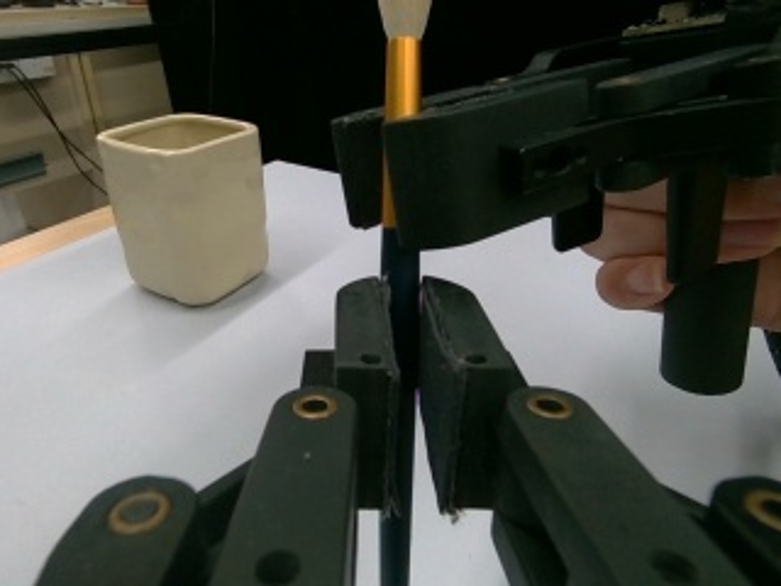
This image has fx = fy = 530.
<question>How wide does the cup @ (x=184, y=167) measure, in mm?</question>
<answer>~97 mm</answer>
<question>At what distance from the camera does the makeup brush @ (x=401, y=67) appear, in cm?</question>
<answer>~10 cm</answer>
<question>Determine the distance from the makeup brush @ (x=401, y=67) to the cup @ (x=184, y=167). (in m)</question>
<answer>~0.22 m</answer>
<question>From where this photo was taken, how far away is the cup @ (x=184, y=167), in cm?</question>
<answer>~30 cm</answer>
